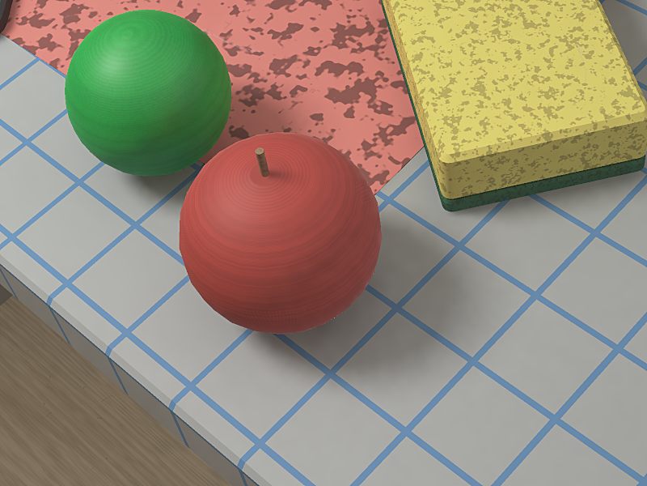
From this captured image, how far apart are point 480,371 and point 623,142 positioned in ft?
0.295

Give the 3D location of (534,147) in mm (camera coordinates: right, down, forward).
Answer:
(67, -31, 393)

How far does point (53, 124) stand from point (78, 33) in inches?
1.87

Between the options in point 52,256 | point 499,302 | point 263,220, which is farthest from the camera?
point 52,256

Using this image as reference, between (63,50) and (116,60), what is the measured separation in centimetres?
9.5

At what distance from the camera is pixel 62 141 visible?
1.496ft

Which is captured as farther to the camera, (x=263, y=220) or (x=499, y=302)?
(x=499, y=302)

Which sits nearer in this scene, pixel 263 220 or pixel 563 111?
pixel 263 220

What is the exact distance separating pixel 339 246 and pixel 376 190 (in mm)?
71

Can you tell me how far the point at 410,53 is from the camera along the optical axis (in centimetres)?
42.1

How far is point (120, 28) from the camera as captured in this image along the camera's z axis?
40.4cm

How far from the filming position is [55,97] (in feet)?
1.542

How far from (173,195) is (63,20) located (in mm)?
108

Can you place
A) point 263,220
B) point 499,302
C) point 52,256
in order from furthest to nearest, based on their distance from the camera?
1. point 52,256
2. point 499,302
3. point 263,220

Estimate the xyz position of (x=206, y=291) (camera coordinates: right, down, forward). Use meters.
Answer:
(-0.035, 0.014, 0.366)

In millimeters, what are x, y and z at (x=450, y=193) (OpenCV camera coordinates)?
(42, -16, 405)

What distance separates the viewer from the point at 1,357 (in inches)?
59.40

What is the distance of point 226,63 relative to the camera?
469 millimetres

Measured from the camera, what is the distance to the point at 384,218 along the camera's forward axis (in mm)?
416

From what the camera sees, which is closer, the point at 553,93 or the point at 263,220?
the point at 263,220

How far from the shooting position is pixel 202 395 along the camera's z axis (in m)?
0.384

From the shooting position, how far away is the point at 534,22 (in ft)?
1.382
